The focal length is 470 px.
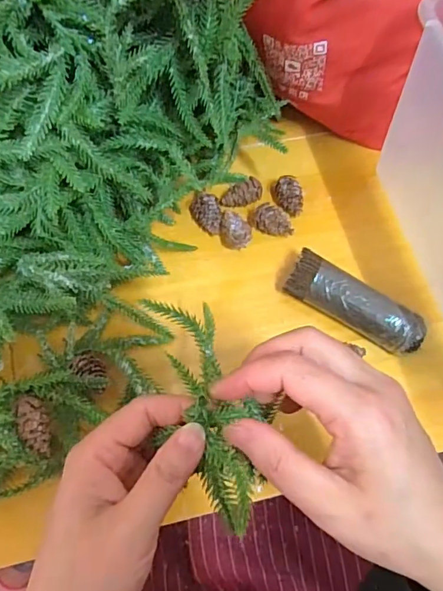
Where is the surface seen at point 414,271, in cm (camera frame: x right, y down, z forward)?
(16.1, -2.0, 39.2)

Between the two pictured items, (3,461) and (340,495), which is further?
(3,461)

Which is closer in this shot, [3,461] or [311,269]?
[3,461]

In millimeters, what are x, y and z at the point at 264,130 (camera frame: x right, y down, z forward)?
(39, -148, 419)

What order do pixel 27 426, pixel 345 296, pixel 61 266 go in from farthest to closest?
pixel 345 296 → pixel 61 266 → pixel 27 426

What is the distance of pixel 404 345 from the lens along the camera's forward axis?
0.351m

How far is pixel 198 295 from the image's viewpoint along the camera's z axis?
38.8cm

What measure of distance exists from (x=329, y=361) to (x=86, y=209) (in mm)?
213

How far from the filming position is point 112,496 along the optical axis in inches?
8.42

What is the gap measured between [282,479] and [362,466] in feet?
0.112

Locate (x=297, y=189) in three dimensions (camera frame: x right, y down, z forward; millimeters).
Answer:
(66, -91, 404)

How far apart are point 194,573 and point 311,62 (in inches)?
16.26

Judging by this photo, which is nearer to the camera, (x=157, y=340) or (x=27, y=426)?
(x=27, y=426)

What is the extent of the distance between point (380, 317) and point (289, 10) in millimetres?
225

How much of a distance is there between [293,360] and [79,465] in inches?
4.28

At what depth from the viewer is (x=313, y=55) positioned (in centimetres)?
35.0

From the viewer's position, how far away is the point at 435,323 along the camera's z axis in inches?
14.60

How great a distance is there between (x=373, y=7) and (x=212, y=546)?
41.9cm

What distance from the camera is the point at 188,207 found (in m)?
0.414

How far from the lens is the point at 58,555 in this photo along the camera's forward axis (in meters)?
0.200

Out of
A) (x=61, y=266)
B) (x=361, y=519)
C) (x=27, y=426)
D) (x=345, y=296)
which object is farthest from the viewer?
(x=345, y=296)

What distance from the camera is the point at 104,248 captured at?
13.75 inches

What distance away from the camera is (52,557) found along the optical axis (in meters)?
0.201
